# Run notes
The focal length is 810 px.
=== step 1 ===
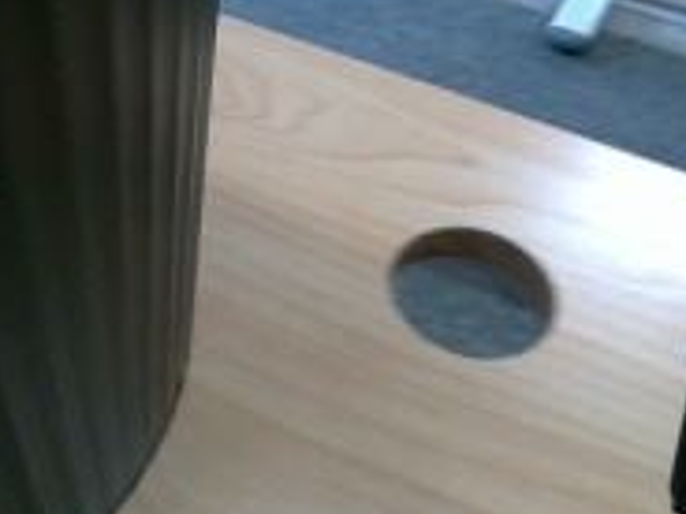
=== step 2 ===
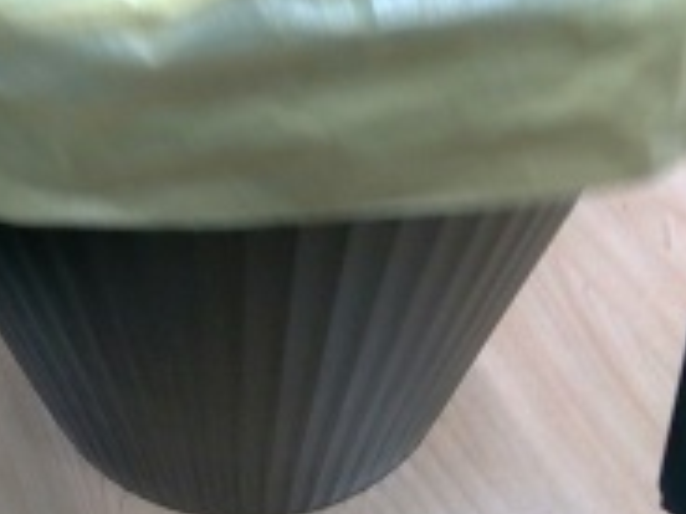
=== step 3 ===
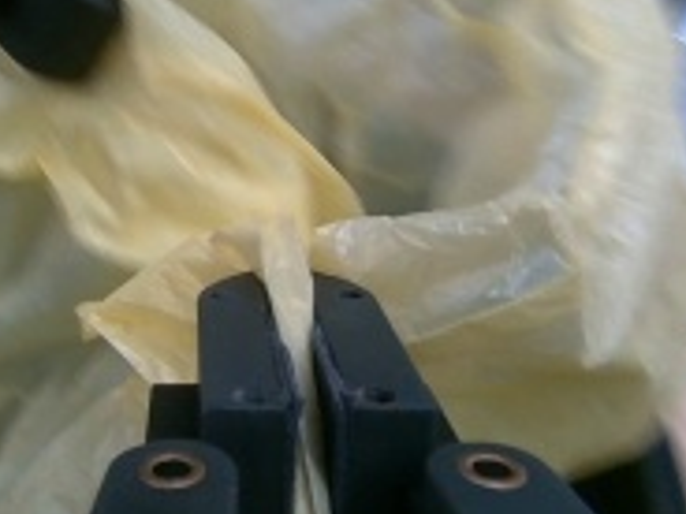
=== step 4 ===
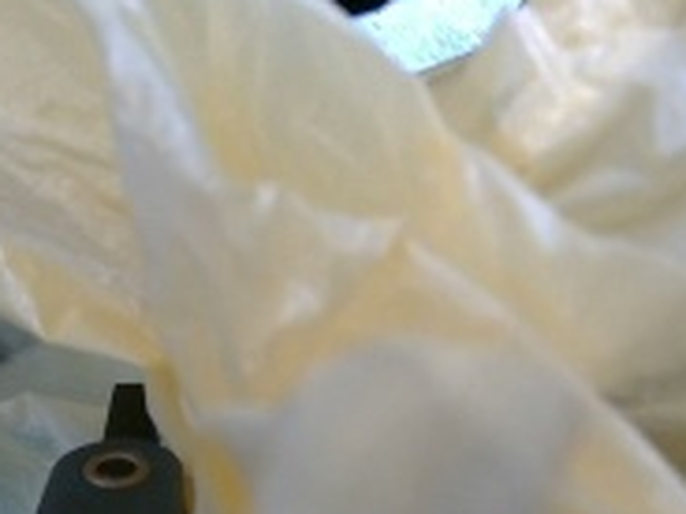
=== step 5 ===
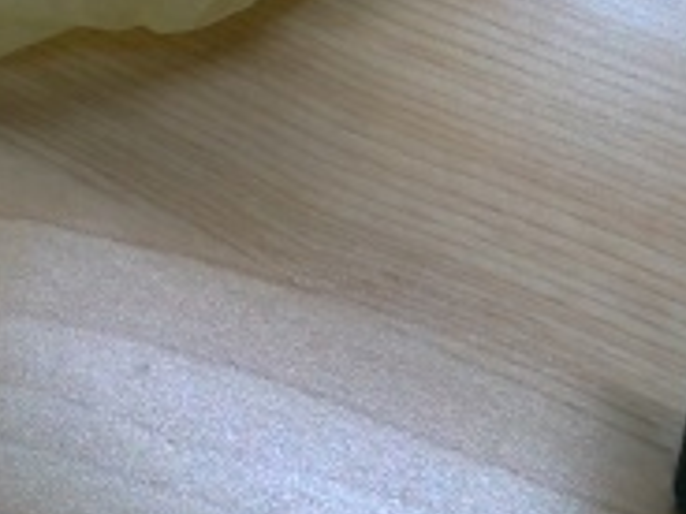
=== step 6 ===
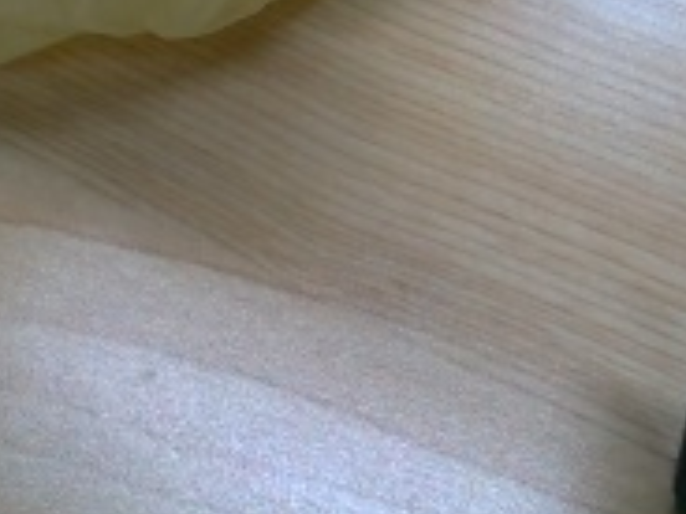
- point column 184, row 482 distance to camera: 94 mm
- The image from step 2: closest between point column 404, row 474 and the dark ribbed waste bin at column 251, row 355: the dark ribbed waste bin at column 251, row 355
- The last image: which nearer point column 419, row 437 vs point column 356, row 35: point column 419, row 437
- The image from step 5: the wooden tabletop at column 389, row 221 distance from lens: 116 mm
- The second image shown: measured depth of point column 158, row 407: 225 mm
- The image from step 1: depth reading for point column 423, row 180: 282 mm
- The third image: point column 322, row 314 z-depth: 94 mm
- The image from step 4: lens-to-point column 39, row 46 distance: 132 mm
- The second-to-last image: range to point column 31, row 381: 97 mm
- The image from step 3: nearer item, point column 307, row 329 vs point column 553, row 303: point column 307, row 329
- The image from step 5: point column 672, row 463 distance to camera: 105 mm
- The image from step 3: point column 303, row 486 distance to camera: 79 mm
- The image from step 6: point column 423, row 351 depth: 107 mm
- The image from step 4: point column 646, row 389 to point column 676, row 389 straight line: 4 mm
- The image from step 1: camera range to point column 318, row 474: 208 mm
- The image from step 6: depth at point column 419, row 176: 120 mm
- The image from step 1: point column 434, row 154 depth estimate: 291 mm
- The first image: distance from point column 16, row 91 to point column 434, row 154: 218 mm
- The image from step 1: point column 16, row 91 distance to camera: 83 mm
